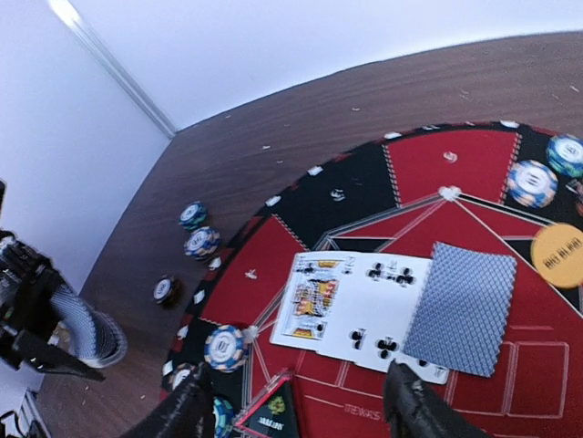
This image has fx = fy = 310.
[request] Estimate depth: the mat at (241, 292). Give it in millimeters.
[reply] Approximately 286 mm
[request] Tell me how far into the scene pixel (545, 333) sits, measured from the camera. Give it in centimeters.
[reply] Approximately 14 cm
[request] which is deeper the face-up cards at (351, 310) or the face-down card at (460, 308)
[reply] The face-up cards
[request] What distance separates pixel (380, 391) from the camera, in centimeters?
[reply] Approximately 17 cm
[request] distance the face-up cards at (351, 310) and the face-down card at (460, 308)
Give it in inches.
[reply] Approximately 3 in
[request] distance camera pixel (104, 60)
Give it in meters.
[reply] Approximately 0.59 m
